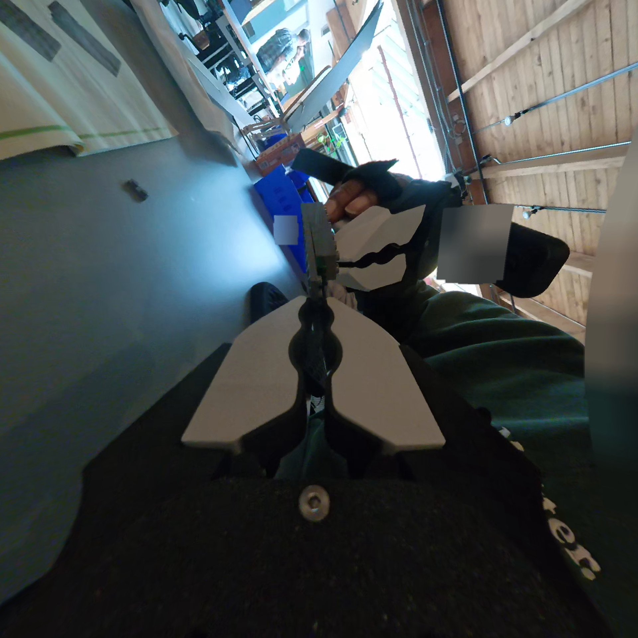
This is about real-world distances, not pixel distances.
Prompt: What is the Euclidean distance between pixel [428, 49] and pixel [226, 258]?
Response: About 5209 mm.

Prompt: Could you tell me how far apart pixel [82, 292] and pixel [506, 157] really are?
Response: About 5072 mm.

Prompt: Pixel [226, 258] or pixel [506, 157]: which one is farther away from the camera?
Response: Pixel [506, 157].

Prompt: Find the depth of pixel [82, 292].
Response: About 144 mm.

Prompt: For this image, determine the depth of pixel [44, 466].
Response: About 102 mm.

